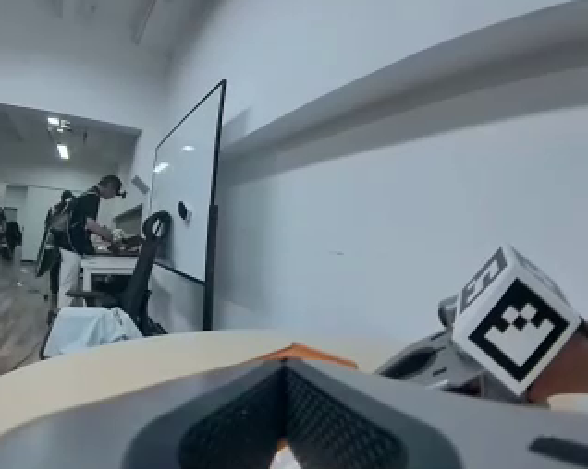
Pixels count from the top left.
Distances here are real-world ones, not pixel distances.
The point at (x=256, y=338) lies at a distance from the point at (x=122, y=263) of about 6.7 ft.
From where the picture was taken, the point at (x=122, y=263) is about 7.4 ft away.
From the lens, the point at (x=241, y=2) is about 4.7 ft away.
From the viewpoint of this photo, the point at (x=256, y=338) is 2.5 ft away.
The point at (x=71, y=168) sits 13.3 ft from the camera.
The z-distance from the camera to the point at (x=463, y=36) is 1.6 ft.
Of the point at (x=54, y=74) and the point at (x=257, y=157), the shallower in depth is the point at (x=257, y=157).
